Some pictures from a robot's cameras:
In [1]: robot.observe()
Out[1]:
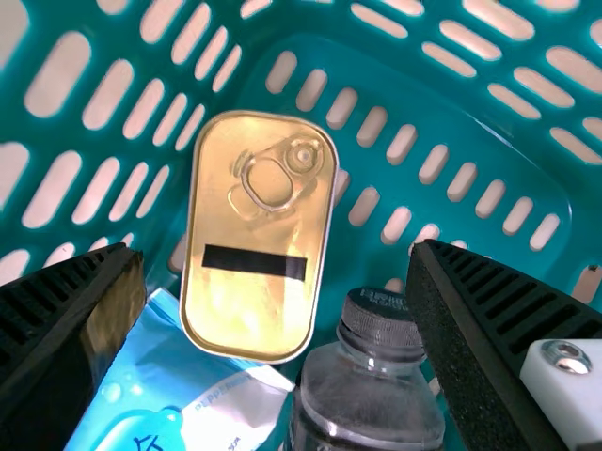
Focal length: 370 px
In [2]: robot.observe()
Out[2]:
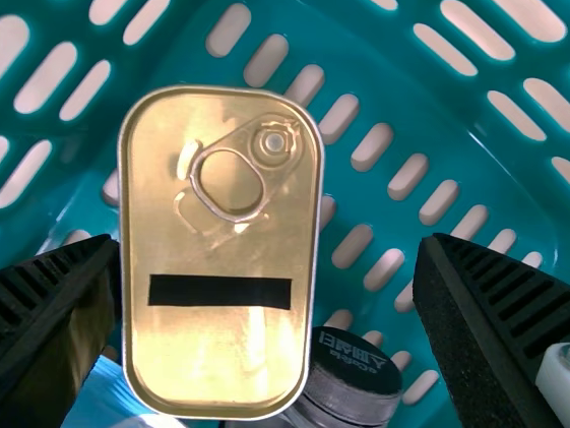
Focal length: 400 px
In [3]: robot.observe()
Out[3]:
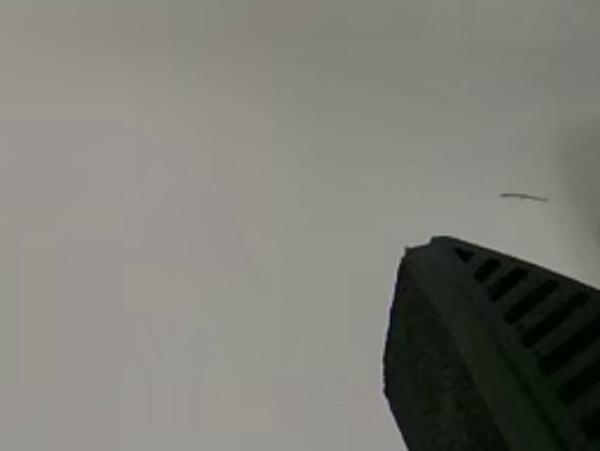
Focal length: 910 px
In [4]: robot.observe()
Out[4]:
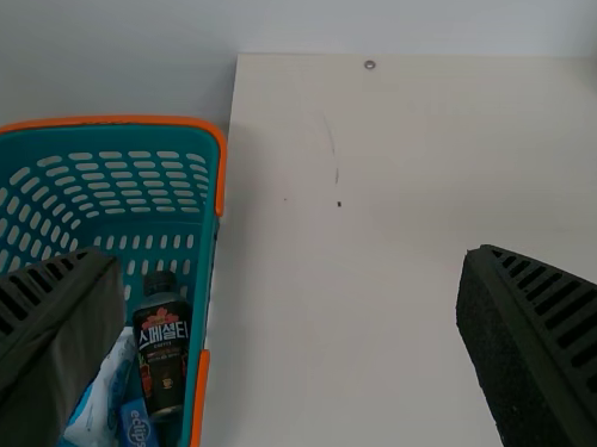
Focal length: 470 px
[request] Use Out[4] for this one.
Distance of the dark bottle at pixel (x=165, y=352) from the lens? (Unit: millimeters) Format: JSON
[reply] {"answer_mm": 509}
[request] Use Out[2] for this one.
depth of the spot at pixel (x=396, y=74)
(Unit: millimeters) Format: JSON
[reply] {"answer_mm": 154}
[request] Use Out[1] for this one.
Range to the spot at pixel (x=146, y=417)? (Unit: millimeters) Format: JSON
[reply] {"answer_mm": 159}
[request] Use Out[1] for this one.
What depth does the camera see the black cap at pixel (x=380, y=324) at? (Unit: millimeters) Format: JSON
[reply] {"answer_mm": 149}
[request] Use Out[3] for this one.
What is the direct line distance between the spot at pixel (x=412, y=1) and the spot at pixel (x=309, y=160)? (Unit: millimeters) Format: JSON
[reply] {"answer_mm": 93}
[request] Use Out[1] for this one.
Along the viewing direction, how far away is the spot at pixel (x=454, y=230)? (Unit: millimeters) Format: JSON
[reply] {"answer_mm": 196}
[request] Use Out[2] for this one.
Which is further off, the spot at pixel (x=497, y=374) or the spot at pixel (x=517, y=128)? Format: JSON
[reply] {"answer": "spot at pixel (x=517, y=128)"}
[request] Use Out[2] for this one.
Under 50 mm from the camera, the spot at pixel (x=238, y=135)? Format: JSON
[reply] {"answer": false}
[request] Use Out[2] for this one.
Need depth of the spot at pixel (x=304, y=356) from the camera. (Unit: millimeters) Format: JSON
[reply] {"answer_mm": 111}
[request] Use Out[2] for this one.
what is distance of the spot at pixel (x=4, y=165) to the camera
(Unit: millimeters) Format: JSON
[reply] {"answer_mm": 114}
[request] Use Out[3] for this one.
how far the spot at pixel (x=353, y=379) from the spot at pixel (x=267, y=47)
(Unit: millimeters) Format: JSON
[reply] {"answer_mm": 143}
